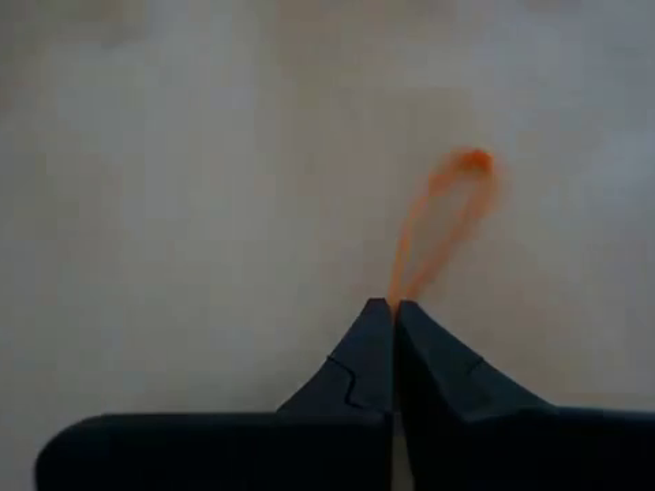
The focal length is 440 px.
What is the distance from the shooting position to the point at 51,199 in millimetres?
126

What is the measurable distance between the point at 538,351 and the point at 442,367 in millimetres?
51

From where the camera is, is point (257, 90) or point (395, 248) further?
point (257, 90)

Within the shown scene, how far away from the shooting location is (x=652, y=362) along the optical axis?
106mm

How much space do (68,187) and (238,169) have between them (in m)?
0.048

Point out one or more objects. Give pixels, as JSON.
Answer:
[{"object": "single orange rubber band", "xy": [442, 217]}]

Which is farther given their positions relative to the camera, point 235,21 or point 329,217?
point 235,21

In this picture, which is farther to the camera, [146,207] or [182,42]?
[182,42]

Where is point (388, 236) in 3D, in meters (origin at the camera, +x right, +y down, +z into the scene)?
(0.017, -0.002, 0.122)

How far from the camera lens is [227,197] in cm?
12.8

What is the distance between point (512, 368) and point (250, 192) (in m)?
0.084

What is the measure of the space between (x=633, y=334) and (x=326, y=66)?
0.413ft

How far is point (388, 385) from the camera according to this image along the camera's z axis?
0.214 ft

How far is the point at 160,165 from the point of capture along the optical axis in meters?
0.133

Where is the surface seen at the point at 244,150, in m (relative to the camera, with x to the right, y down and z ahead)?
(-0.025, -0.029, 0.137)

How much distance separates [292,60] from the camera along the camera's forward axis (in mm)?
158

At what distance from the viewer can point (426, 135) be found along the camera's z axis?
0.142 meters

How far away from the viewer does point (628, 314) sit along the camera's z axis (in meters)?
0.112
